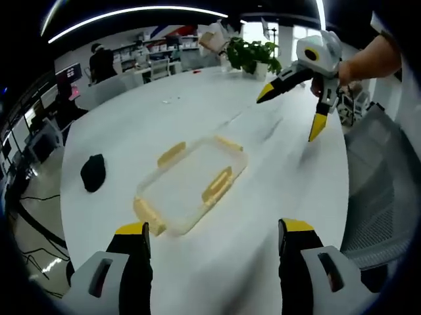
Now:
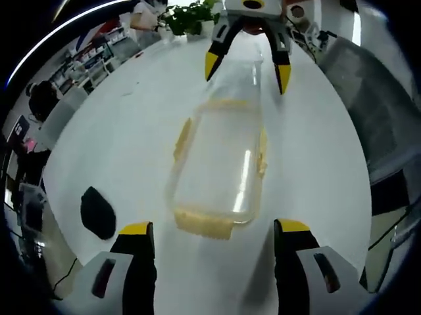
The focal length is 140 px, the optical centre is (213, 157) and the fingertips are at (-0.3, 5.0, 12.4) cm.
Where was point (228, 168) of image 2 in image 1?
[189, 191]
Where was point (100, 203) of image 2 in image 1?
[100, 168]
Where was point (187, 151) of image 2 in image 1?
[171, 165]
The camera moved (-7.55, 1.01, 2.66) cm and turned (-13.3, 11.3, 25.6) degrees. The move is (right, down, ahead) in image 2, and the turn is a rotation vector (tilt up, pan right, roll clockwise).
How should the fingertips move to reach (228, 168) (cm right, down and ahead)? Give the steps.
Same point in image 1: (189, 191)
Lens distortion: small
Without the rotation = (189, 191) rotated by (13.3, -11.3, -25.6) degrees = (172, 173)
Shift in x = 172 - 228 = -56 px
Pixels from centre = 172 - 213 = -41 px
Depth = (focal length × move right - pixels from centre × move ahead) / shift = (140 × (-7.55) - (-41) × 2.66) / (-56) = (-1057 - (-109.06)) / (-56) = -947.94 / (-56) = 16.9 cm
Right of the camera = (x - centre x) × depth / focal length = (228 - 213) × 16.9 / 140 = 1.8 cm
Down from the camera = (y - centre y) × depth / focal length = (168 - 157) × 16.9 / 140 = 1.3 cm
Offset = (right, down, depth) - fingertips = (1.8, 1.3, 16.9) - (-0.3, 5.0, 12.4) = (2.1, -3.7, 4.5) cm
Between the fingers? no
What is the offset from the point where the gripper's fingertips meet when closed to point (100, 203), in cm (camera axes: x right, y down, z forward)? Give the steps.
Same point in image 1: (100, 168)
Lens distortion: too large to triangulate
Depth by eye ≈ 15.5 cm
Right of the camera ≈ -17.5 cm
Down from the camera ≈ 7.1 cm
Offset = (right, down, depth) - fingertips = (-17.5, 7.1, 15.5) - (-0.3, 5.0, 12.4) = (-17.2, 2.1, 3.1) cm
Between the fingers? no
